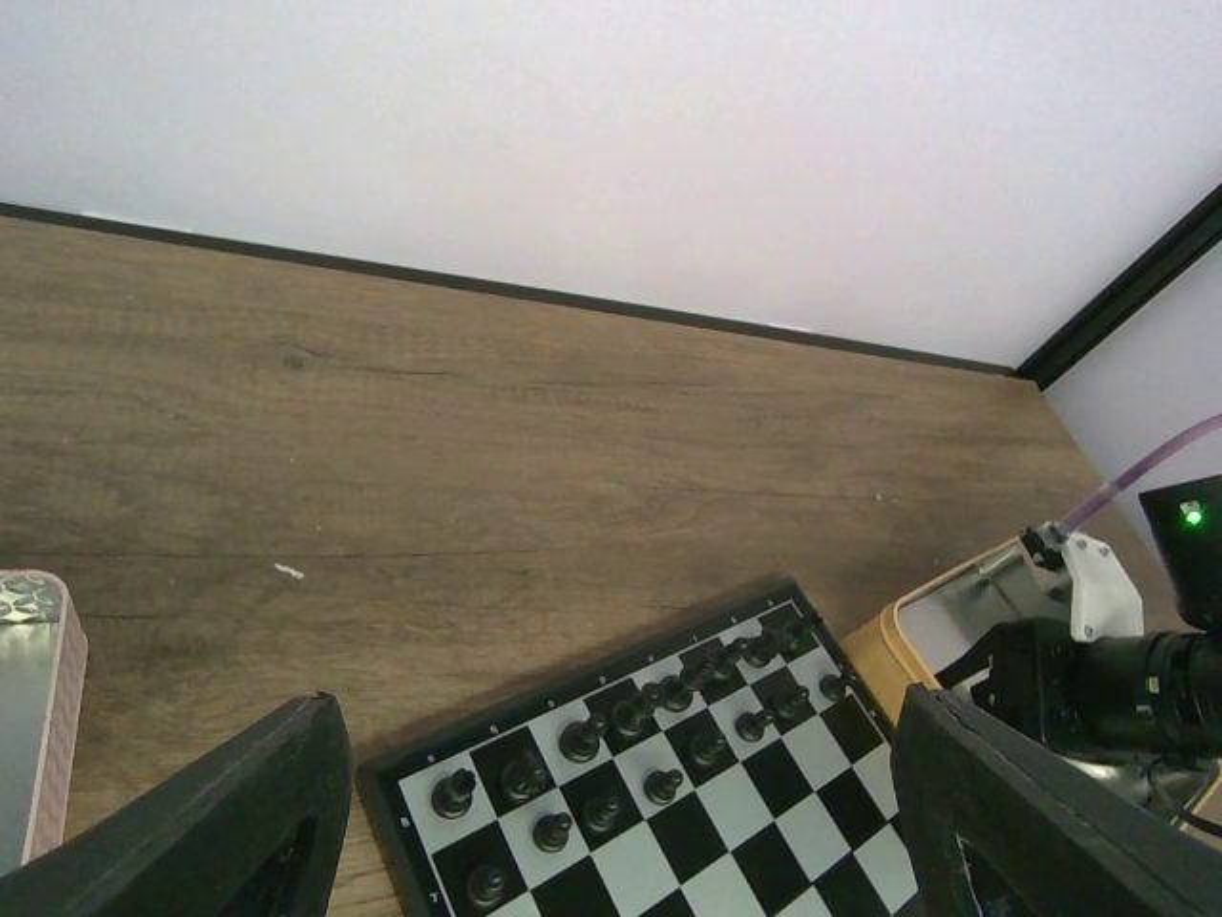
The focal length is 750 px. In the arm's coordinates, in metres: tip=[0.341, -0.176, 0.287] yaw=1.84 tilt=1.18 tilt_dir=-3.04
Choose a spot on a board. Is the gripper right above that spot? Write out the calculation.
Board: at (783, 826)
Spot straight below the gripper: below the image
Gap right in the image ≈ 0.189 m
Gap up in the image ≈ 0.072 m
Image right, in the arm's axes = (cos(yaw), sin(yaw)) = (cos(1.84), sin(1.84)) = (-0.266, 0.964)
Image up, in the arm's axes = (-sin(yaw), cos(yaw)) = (-0.964, -0.266)
Move = gap right × image right + gap up × image up = 0.189 × (-0.266, 0.964) + 0.072 × (-0.964, -0.266) = (-0.120, 0.163) m
New position = tip + move = (0.341, -0.176) + (-0.120, 0.163) = (0.221, -0.013) m
Length of the move = √((-0.120)² + 0.163²) = 0.202 m
Lined up (within 0.02 m)? 0.202 ≥ 0.02, so no
